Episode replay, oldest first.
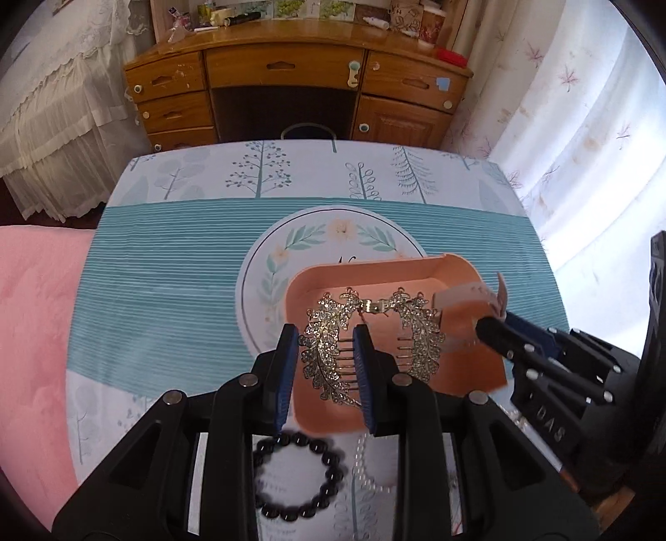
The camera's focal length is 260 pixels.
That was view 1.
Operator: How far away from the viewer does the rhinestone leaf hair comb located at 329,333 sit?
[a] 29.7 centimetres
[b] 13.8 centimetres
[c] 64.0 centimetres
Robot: b
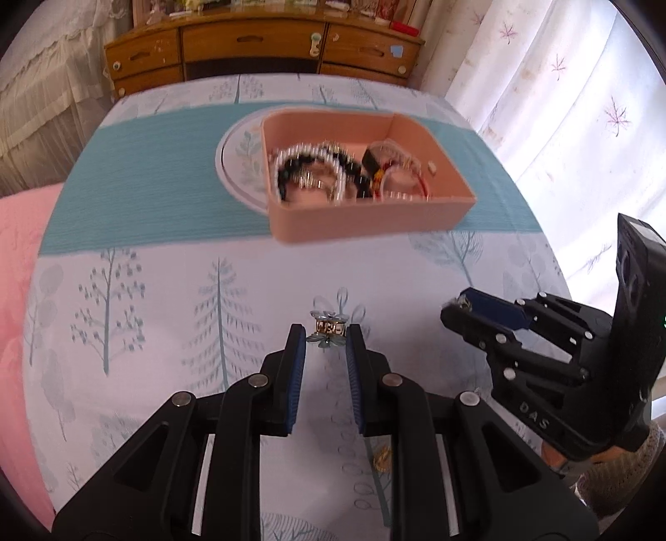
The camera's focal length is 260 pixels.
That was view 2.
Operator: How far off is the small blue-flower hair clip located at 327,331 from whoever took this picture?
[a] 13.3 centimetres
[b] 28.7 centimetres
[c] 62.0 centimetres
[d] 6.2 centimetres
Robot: a
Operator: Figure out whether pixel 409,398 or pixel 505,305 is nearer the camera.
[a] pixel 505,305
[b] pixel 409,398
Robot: b
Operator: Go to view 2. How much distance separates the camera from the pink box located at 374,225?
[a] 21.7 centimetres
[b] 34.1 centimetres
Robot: a
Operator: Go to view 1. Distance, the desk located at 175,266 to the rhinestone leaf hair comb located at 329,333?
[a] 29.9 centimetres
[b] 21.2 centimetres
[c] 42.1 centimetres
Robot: b
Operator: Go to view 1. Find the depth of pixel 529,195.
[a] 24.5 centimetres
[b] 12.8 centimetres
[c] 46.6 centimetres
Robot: c
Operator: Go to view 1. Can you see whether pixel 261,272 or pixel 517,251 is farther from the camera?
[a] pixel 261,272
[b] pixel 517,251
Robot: b
